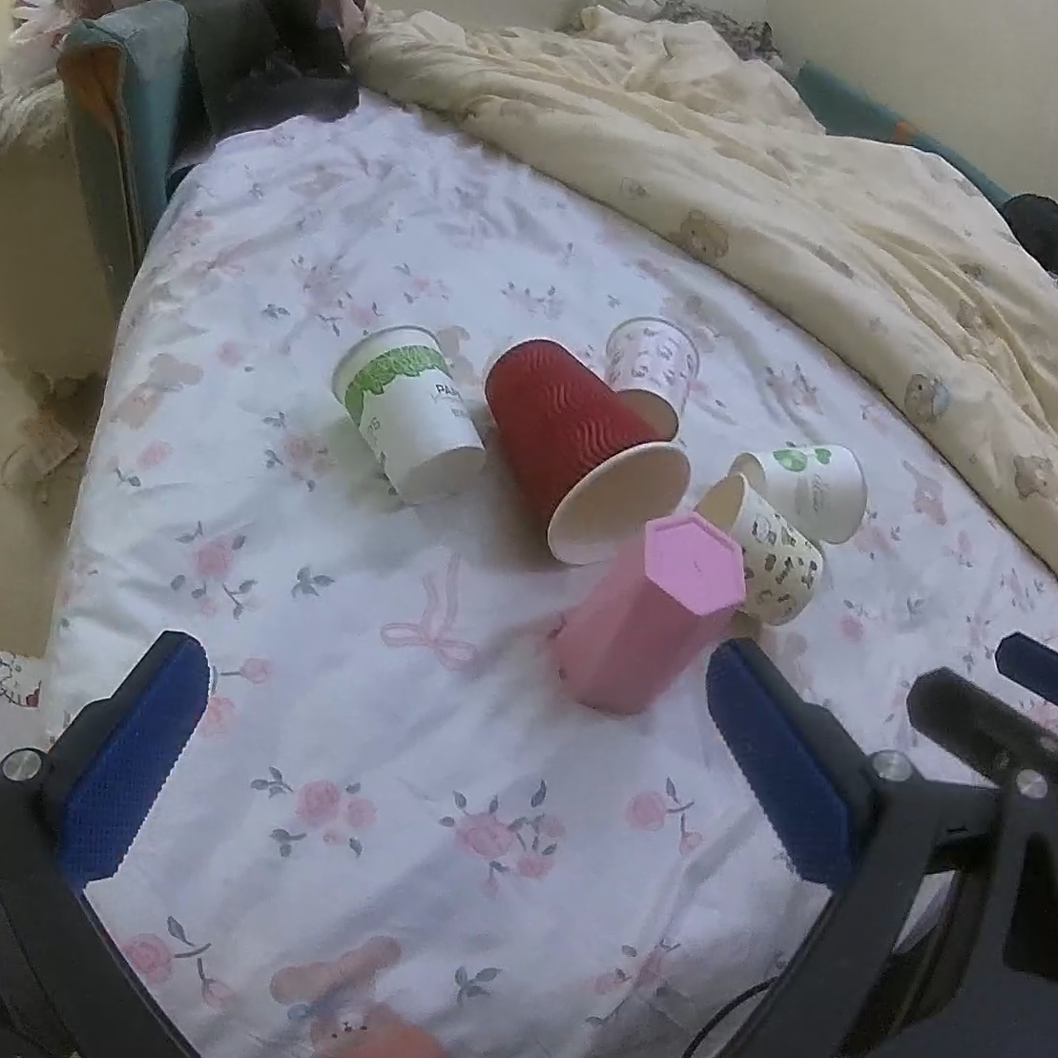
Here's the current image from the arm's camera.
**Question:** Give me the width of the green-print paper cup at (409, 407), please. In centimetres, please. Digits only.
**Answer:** 5.8

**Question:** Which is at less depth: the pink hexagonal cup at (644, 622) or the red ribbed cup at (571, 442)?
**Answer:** pink hexagonal cup

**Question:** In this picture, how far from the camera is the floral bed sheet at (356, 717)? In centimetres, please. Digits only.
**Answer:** 24.3

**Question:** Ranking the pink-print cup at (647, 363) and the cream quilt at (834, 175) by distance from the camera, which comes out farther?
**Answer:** cream quilt

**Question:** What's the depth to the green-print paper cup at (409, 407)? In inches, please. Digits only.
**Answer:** 11.9

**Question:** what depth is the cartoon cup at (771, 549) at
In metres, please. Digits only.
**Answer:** 0.274

